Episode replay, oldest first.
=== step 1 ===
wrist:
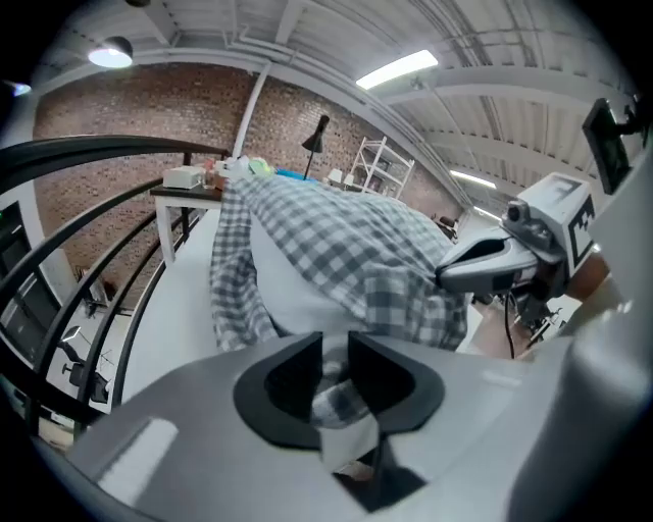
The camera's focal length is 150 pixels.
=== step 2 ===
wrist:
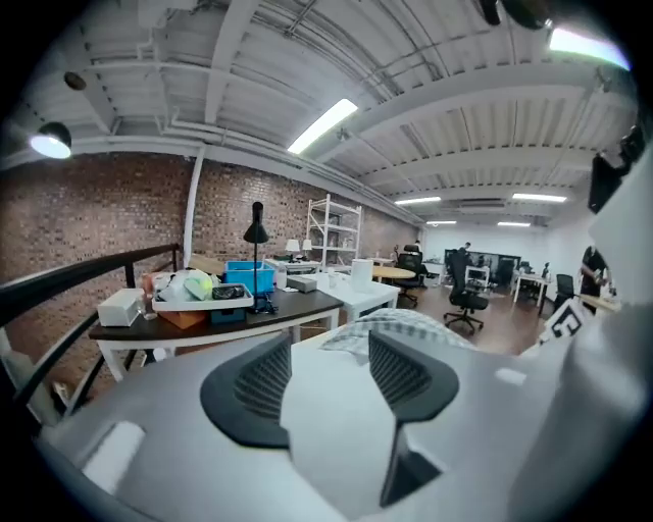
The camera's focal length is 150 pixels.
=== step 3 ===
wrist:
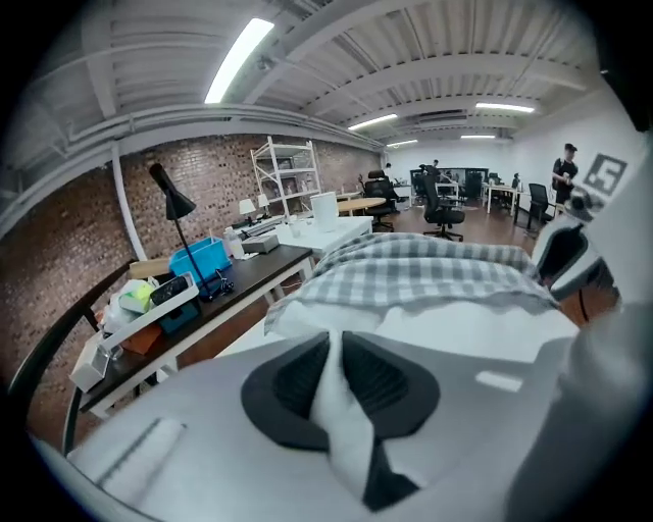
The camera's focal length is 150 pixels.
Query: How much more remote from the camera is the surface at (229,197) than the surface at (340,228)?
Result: By about 1.24 m.
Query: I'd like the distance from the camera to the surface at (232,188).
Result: Looks like 2.21 m.
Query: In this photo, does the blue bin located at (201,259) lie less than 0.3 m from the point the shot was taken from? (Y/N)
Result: N
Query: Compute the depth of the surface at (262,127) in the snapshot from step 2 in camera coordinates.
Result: Somewhere near 1.99 m.
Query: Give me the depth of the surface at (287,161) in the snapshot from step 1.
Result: The surface at (287,161) in the snapshot from step 1 sits about 2.42 m away.
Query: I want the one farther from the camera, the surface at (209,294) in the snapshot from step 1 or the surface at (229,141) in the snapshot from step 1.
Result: The surface at (229,141) in the snapshot from step 1 is more distant.
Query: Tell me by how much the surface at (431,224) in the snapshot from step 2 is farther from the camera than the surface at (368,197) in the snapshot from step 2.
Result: Depth difference is 1.34 m.
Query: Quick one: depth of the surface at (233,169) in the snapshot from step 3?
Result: Roughly 2.15 m from the viewpoint.
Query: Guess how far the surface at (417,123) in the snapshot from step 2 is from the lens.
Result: Approximately 1.67 m.
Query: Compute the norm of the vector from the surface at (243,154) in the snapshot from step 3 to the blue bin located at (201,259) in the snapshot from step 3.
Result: Roughly 2.59 m.
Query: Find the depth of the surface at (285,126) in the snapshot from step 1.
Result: Around 2.08 m.
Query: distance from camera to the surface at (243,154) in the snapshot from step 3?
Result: Roughly 2.22 m.
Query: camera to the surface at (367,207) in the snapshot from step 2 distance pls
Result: Close to 4.43 m.
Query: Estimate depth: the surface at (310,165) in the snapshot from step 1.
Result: 2.62 m or so.
